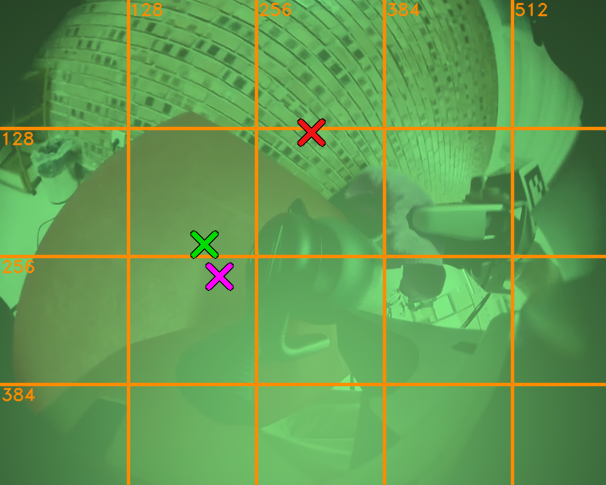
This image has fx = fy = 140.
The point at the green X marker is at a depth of 15.9cm.
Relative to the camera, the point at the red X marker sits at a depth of 59.0cm.
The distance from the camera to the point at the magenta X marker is 15.4cm.
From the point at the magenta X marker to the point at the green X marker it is 4.4cm.
